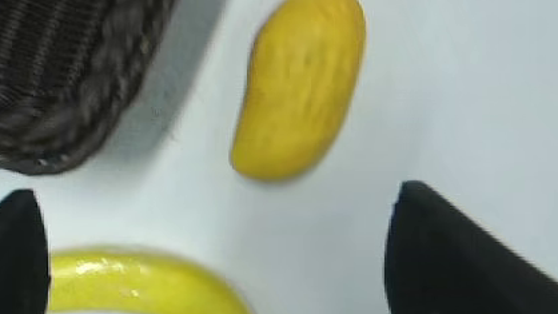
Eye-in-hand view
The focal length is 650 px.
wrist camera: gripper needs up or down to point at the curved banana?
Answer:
down
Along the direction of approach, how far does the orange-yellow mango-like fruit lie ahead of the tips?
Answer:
around 202 millimetres
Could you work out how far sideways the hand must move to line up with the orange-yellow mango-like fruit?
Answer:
right 43 millimetres
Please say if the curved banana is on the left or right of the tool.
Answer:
left
